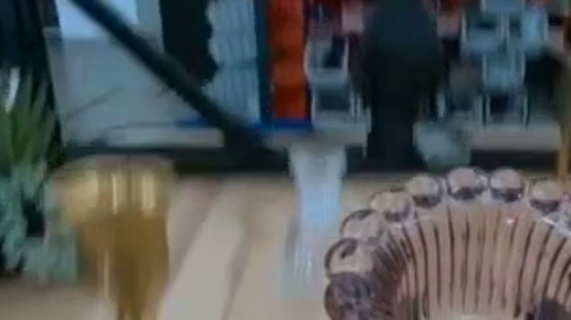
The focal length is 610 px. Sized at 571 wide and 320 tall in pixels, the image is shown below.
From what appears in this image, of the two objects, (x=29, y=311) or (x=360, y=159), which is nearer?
(x=29, y=311)

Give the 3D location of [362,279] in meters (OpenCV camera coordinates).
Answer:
(0.010, 0.016, 0.080)

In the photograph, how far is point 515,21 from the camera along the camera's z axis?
2.27m

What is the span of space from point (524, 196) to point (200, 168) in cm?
61.9

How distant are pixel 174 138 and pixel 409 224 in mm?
685

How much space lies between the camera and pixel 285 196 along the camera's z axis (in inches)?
24.41

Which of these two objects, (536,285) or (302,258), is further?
(302,258)

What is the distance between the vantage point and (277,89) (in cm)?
287.7

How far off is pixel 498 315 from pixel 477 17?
2.39 meters

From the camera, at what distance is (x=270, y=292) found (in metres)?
0.44

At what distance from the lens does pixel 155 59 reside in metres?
0.66

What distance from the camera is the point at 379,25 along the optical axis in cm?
60.9

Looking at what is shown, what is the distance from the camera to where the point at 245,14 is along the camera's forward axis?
112.01 inches

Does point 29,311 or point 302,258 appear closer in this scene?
point 29,311

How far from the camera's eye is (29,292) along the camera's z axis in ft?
1.54

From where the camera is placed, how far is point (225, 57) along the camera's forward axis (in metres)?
2.96

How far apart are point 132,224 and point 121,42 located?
51.5 cm

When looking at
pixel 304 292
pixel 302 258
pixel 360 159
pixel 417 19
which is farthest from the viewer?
pixel 360 159

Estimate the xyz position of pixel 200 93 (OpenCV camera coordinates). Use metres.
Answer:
(-0.084, -0.068, 0.672)

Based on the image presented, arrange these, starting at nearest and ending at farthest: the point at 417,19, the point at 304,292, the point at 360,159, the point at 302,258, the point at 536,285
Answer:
the point at 536,285
the point at 304,292
the point at 302,258
the point at 417,19
the point at 360,159

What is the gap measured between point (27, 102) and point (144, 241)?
0.39 m

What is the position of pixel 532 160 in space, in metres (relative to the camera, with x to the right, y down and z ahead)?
(0.277, -0.001, 0.654)

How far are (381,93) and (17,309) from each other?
381 millimetres
